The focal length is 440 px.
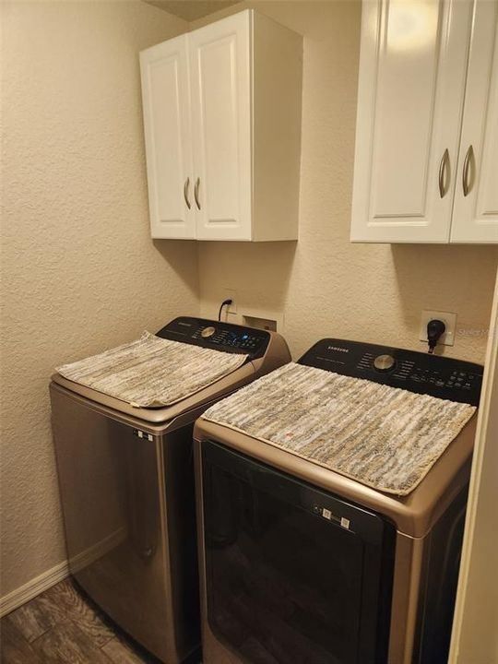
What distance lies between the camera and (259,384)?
138 cm

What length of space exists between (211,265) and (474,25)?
1.36 metres

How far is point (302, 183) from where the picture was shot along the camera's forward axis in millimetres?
1704

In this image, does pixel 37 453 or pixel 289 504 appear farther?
pixel 37 453

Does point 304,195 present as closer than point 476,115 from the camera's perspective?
No

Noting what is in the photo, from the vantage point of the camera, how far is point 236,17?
1.42 metres

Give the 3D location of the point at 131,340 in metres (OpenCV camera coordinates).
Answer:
(-0.52, 0.04, 1.94)

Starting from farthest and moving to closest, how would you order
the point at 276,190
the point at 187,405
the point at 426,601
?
the point at 276,190
the point at 187,405
the point at 426,601

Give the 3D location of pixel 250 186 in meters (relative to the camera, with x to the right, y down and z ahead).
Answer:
(0.00, -0.50, 1.52)

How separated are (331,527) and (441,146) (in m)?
0.96

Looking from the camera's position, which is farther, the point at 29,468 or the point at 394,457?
the point at 29,468

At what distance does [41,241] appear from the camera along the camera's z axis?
157 cm

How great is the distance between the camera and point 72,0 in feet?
5.00

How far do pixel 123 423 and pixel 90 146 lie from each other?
1.07 metres

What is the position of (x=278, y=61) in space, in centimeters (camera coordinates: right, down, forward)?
(10, -94, 152)

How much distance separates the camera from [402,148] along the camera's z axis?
1181mm

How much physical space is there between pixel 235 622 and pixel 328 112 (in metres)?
1.68

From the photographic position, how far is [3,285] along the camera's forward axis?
1.49 meters

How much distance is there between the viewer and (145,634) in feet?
4.77

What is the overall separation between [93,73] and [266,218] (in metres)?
0.84

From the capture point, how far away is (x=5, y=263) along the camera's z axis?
1488mm

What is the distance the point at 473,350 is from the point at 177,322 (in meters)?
1.17

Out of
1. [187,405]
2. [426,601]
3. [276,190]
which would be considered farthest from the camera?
[276,190]
